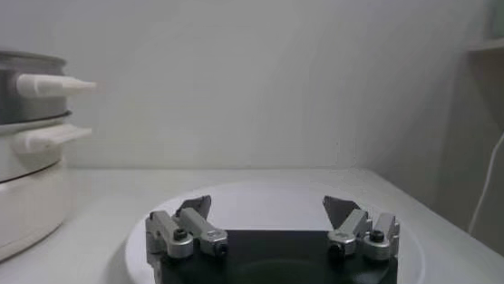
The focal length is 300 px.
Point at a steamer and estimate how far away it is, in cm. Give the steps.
Location: (10, 163)
Opposite edges: (29, 53), (29, 247)
Apparent size = 247 - 53 = 194 px
Actual size ≈ 21.9 cm
Depth = focal length * actual size / apparent size = 300 * 21.9 / 194 = 33.9 cm
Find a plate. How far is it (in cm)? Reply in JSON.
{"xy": [269, 209], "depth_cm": 44.6}
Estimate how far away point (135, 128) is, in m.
0.659
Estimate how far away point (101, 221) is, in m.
0.418
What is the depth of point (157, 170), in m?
0.663
